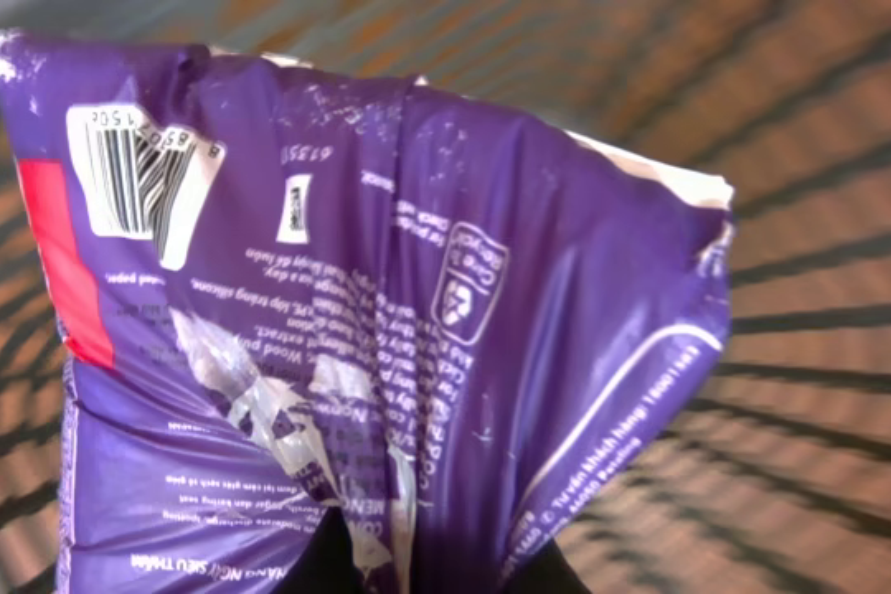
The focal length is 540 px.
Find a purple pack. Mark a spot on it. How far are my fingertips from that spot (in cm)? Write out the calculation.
Where the fingertips would meet: at (412, 489), depth ~ 9.5 cm
Purple pack: at (388, 286), depth ~ 8.5 cm
Forward = object depth - fingertip depth = 8.5 - 9.5 = -1.0 cm
Right of the fingertips ~ -0.4 cm
Down from the fingertips ~ -3.6 cm
Straight-line distance = sqrt(forward**2 + right**2 + down**2) = sqrt((-1.0)**2 + (-0.4)**2 + (-3.6)**2) = 3.8 cm
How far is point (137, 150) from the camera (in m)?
0.090
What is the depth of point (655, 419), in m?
0.078
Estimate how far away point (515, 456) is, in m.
0.077
